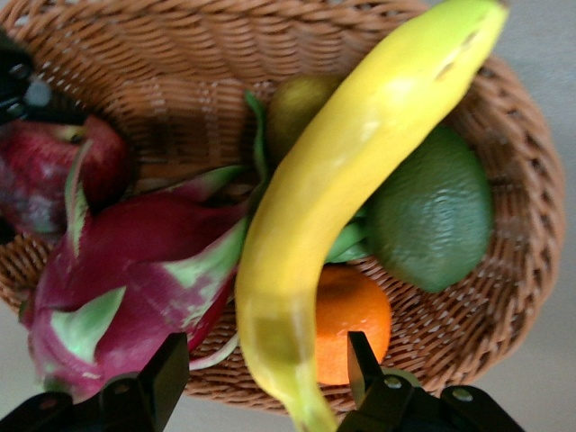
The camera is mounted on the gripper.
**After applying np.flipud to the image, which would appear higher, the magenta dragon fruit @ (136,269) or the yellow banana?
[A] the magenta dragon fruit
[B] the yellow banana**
[A]

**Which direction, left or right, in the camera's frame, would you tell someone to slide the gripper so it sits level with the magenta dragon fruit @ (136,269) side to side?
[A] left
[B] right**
[A]

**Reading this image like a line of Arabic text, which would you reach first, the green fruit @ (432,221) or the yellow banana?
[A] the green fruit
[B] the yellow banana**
[A]

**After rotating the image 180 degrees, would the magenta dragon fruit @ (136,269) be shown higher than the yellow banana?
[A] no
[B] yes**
[B]

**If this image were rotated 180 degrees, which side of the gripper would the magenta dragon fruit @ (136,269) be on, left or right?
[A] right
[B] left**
[A]

